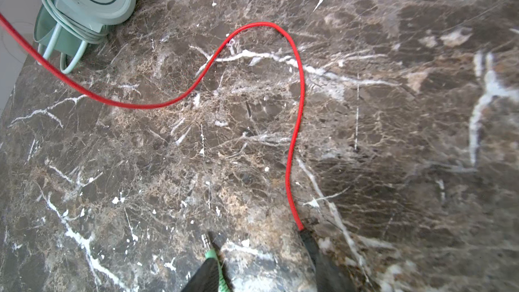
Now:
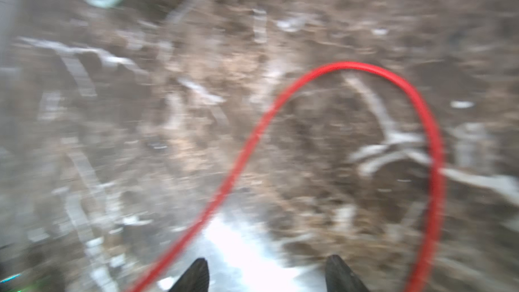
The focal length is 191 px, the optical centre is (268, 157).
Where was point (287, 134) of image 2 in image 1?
[170, 81]
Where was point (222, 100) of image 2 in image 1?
[139, 84]
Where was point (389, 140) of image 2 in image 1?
[207, 60]
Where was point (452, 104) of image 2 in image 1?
[225, 36]
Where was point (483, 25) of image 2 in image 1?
[227, 8]
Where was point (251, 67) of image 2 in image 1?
[151, 63]
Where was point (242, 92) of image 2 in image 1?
[148, 75]
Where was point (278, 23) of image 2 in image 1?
[160, 40]
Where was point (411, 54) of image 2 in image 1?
[209, 27]
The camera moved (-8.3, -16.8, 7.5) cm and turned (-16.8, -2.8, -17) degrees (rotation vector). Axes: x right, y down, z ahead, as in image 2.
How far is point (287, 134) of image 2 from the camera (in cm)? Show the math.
Same point in image 1: (170, 81)
Lens distortion: small
Without the rotation = (170, 81) rotated by (16.8, 2.8, 17) degrees = (203, -23)
Disparity in y = -23 - 134 = -157 px
Pixels from centre = -23 - 157 = -180 px
Depth = (focal length · move down - pixels from centre · move ahead) / disparity = (191 · (-16.8) - (-180) · 7.5) / (-157) = (-3208.8 - (-1350)) / (-157) = -1858.8 / (-157) = 11.8 cm
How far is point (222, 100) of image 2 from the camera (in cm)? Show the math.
Same point in image 1: (139, 84)
Lens distortion: small
Without the rotation = (139, 84) rotated by (16.8, 2.8, 17) degrees = (167, -29)
Disparity in y = -29 - 100 = -129 px
Pixels from centre = -29 - 157 = -186 px
Depth = (focal length · move down - pixels from centre · move ahead) / disparity = (191 · (-16.8) - (-186) · 7.5) / (-129) = (-3208.8 - (-1395)) / (-129) = -1813.8 / (-129) = 14.1 cm
